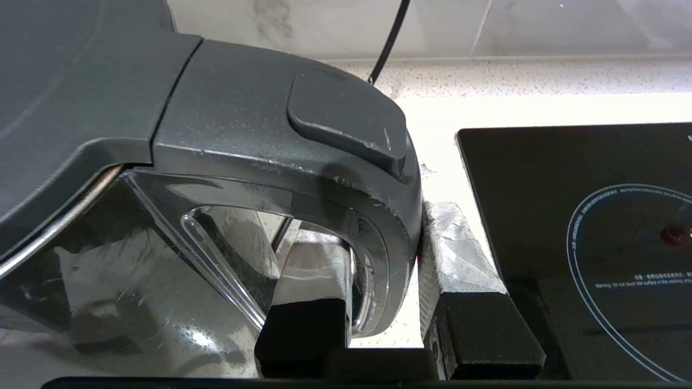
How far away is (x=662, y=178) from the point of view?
0.358 metres

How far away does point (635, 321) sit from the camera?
0.279m

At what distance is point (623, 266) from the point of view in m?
0.304

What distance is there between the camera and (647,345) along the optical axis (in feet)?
0.882

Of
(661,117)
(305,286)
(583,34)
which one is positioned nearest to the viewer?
(305,286)

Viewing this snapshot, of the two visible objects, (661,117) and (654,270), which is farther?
(661,117)

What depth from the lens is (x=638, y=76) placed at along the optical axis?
1.298ft

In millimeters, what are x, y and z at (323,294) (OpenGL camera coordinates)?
(-6, -23, -84)

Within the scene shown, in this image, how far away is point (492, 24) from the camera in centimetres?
32.8

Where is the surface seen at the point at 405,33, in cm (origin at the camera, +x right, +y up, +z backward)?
(5.4, 15.5, -32.8)

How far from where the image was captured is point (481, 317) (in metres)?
0.075

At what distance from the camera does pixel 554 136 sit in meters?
0.382

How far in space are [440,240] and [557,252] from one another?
27.0 cm

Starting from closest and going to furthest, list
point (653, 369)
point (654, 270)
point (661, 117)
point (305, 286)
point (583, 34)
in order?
1. point (305, 286)
2. point (653, 369)
3. point (654, 270)
4. point (583, 34)
5. point (661, 117)

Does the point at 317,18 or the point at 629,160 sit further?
the point at 629,160

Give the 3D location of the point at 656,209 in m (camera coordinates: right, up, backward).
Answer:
(0.300, -0.010, -0.337)

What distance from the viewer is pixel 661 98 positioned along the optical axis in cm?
40.9

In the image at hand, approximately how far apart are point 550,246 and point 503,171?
0.280 feet

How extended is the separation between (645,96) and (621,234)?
19.9 cm

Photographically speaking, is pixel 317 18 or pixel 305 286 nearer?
pixel 305 286

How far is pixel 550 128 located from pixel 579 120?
0.041 meters

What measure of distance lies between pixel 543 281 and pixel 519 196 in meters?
0.085
